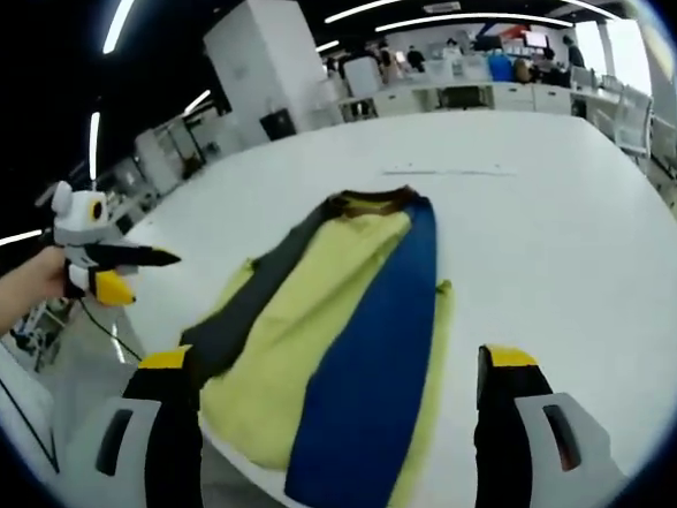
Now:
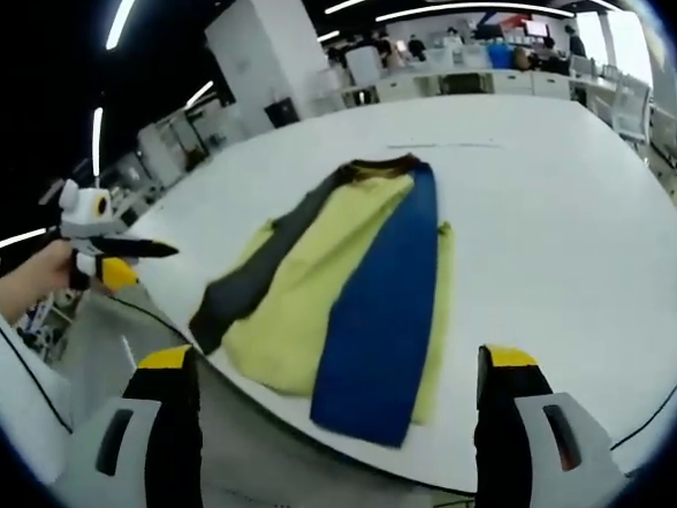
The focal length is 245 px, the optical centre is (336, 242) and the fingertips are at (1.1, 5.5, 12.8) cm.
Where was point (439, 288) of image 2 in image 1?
[432, 359]
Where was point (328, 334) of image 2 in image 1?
[305, 407]
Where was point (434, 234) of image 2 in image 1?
[432, 293]
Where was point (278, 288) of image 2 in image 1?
[254, 345]
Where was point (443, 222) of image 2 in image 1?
[443, 280]
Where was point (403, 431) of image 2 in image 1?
out of view
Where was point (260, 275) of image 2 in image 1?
[238, 325]
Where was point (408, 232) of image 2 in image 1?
[402, 286]
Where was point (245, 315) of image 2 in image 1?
[221, 372]
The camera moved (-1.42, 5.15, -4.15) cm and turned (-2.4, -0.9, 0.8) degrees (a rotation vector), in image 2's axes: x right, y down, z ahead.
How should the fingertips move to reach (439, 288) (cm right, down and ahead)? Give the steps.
In image 1: (432, 359)
Lens distortion: too large to triangulate
Estimated depth ~ 23.3 cm
Right of the camera ~ 10.5 cm
Down from the camera ~ 4.7 cm
Offset = (right, down, depth) - fingertips = (10.5, 4.7, 23.3) - (1.1, 5.5, 12.8) = (9.4, -0.8, 10.5) cm
Between the fingers? no
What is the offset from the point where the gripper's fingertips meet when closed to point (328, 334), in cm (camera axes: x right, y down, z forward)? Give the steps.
In image 1: (305, 407)
Lens distortion: too large to triangulate
Estimated depth ~ 23.1 cm
Right of the camera ~ -0.8 cm
Down from the camera ~ 9.2 cm
Offset = (right, down, depth) - fingertips = (-0.8, 9.2, 23.1) - (1.1, 5.5, 12.8) = (-1.9, 3.7, 10.3) cm
Between the fingers? no
